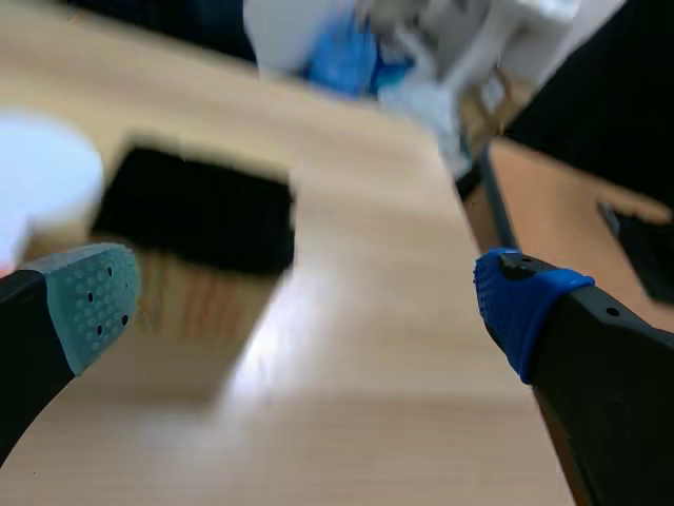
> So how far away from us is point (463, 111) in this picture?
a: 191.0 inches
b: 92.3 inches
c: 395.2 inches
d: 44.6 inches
b
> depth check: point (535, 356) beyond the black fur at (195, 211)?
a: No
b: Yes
a
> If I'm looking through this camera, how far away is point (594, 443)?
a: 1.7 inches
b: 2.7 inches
b
